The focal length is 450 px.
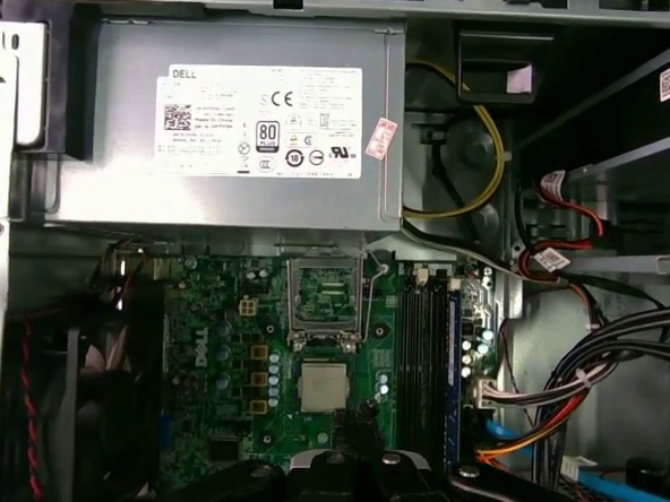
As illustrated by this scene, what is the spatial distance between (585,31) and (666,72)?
0.04 metres

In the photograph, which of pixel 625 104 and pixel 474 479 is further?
pixel 625 104

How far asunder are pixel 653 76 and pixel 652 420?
26.7 centimetres

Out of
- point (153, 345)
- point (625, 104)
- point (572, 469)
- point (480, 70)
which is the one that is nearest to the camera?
point (480, 70)

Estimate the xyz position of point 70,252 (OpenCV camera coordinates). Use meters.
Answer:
(-0.121, 0.001, 0.201)

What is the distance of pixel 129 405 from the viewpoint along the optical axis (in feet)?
0.69

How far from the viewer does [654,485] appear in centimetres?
28.9

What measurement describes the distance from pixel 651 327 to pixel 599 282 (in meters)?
0.04

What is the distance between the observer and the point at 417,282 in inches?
11.85

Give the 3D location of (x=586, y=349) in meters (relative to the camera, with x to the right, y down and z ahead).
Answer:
(0.147, 0.058, 0.262)

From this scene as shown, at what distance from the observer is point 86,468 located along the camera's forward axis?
18.6cm

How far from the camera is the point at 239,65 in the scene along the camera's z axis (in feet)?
0.55

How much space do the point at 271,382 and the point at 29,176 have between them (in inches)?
7.53

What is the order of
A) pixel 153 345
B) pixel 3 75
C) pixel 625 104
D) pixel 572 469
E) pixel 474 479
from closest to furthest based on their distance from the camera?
pixel 474 479 → pixel 3 75 → pixel 625 104 → pixel 153 345 → pixel 572 469

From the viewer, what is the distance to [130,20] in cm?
16.8

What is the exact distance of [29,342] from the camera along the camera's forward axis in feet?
0.53

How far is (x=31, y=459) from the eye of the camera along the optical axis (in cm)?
15.5

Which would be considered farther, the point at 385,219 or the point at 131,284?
the point at 131,284

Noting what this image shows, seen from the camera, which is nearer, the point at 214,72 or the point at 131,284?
the point at 214,72

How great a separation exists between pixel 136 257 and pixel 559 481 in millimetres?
293

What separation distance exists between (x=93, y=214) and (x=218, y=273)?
0.475ft

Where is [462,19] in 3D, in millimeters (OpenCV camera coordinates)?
(47, -86, 167)

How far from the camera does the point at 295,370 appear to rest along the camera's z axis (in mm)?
302
